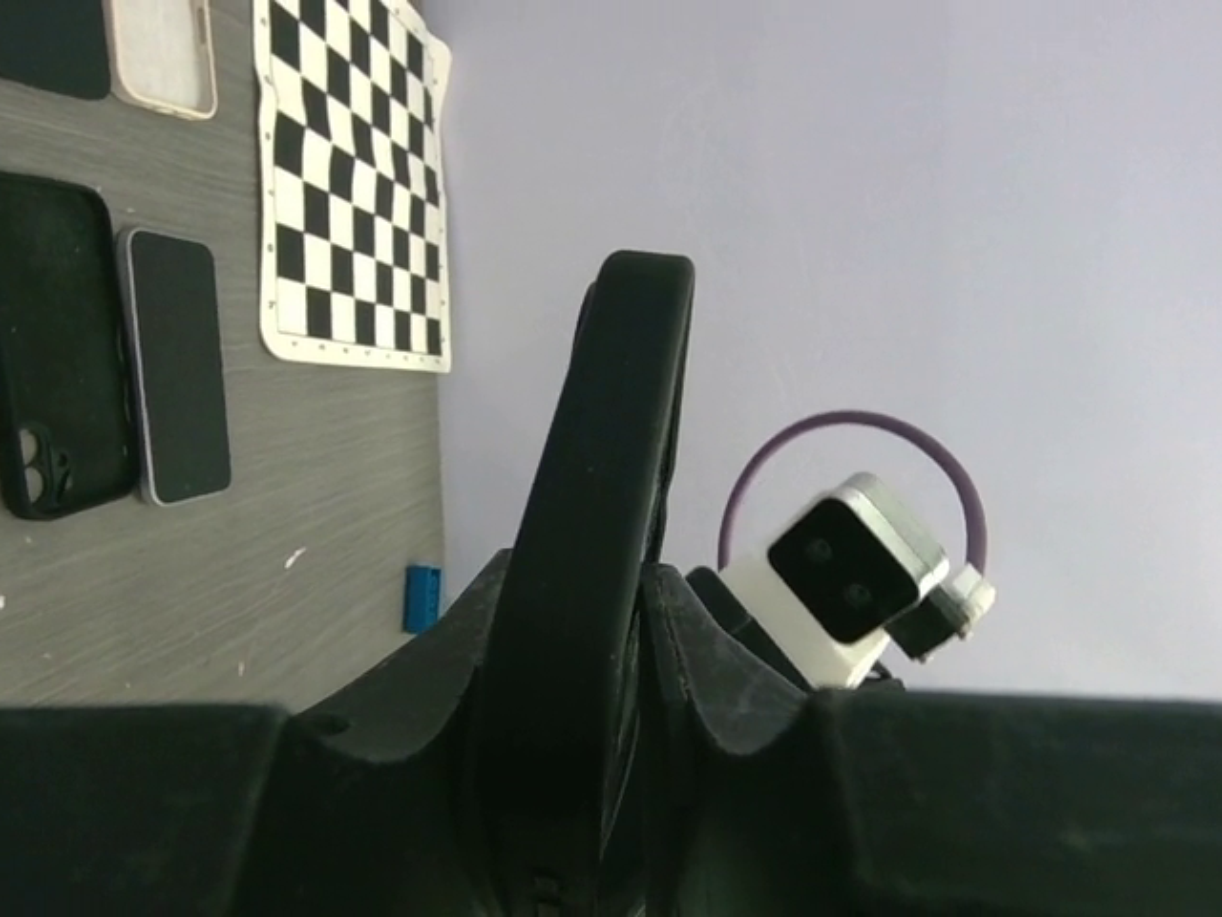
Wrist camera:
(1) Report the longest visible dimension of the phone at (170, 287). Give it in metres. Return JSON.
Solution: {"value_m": 0.146}
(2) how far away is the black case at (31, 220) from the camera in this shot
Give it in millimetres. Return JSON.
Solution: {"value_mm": 364}
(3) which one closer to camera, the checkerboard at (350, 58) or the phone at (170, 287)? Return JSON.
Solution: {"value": "phone"}
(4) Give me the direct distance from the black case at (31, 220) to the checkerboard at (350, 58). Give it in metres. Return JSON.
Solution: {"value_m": 0.366}
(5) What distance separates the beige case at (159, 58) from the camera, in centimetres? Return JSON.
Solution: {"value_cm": 44.1}
